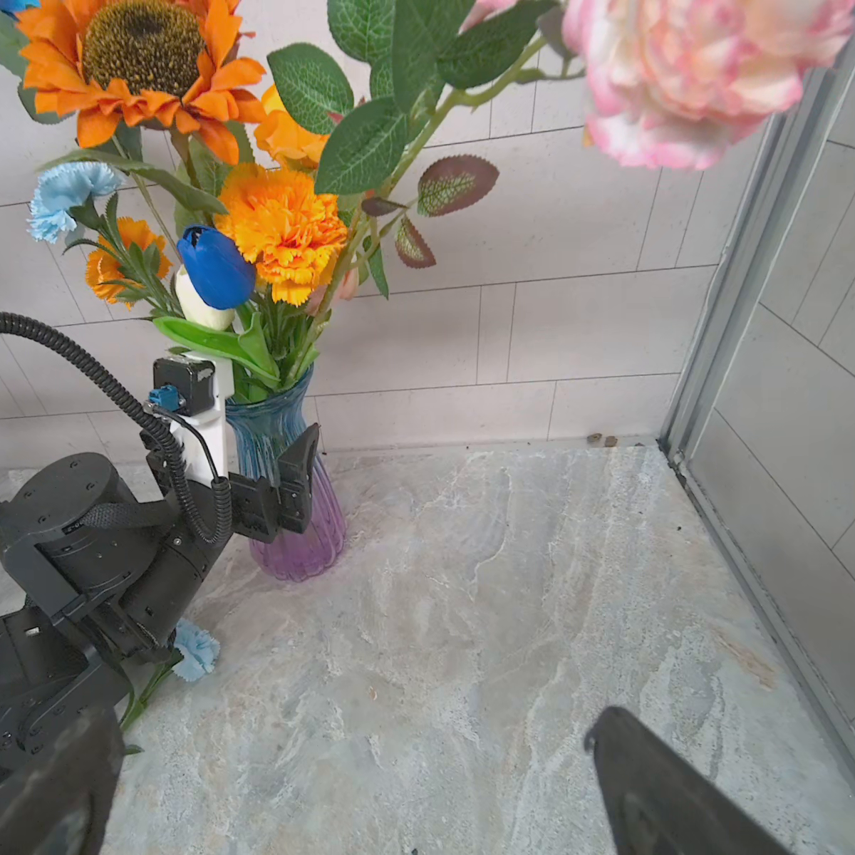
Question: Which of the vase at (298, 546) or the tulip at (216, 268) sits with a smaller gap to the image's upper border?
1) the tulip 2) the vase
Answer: 1

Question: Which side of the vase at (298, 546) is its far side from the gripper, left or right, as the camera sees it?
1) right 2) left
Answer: 2

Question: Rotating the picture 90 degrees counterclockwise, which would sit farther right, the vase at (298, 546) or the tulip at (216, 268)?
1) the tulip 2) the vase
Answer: 2

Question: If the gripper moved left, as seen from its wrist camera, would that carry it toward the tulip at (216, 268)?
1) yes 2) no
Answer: 1

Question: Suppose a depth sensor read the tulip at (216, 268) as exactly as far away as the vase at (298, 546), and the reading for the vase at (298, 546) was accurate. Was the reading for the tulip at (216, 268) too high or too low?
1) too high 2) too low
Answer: 1

